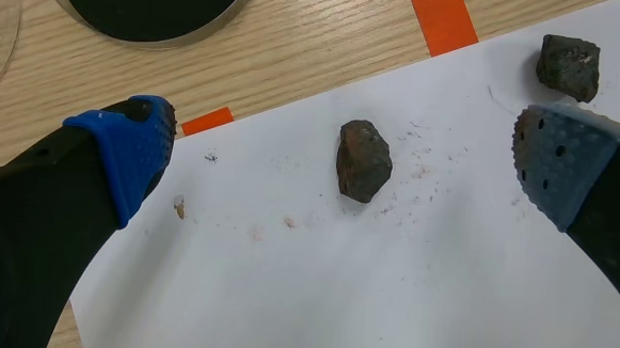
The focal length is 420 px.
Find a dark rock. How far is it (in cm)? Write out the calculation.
Position in the image: (363, 160)
Opposite edges: (364, 121), (364, 202)
Size in pixels = 202 − 121 = 81 px
True size ≈ 2.9 cm
Distance = focal length × true size / size in pixels = 420 × 2.9 / 81 = 15.0 cm
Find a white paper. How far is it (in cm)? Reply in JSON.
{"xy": [277, 269], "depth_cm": 15.8}
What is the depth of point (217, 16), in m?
0.155
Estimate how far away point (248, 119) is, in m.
0.162
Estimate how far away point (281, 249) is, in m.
0.158
